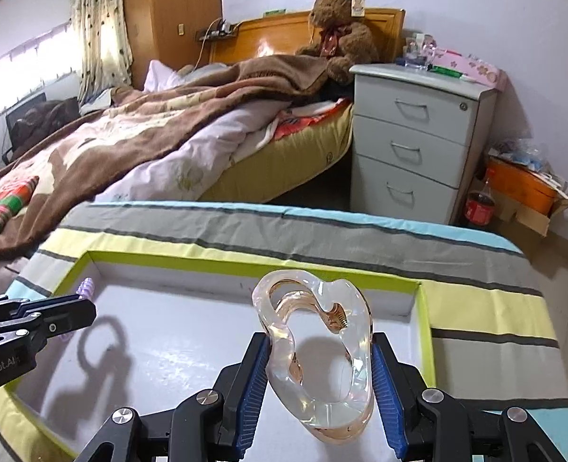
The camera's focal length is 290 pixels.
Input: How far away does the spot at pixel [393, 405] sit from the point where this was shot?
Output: 6.4 cm.
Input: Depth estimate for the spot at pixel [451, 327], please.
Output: 16.7 cm.
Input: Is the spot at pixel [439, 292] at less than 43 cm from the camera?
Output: Yep.
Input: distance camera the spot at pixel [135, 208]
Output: 33.2 cm.
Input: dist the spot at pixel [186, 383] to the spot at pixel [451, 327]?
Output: 18.0 cm.
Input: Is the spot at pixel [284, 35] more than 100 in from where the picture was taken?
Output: Nope.
